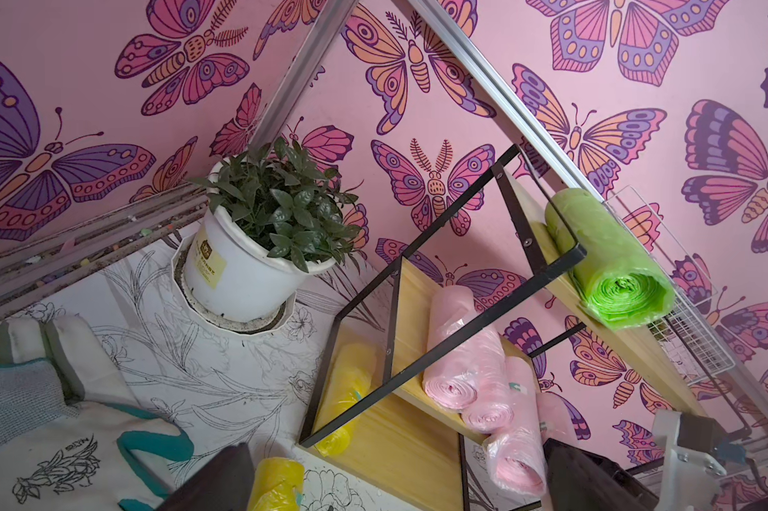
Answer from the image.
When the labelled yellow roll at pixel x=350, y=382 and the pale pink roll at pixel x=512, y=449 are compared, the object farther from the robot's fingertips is the labelled yellow roll.
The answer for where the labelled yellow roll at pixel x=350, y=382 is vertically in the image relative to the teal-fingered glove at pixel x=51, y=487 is up.
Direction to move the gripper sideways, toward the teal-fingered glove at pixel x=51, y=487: left.
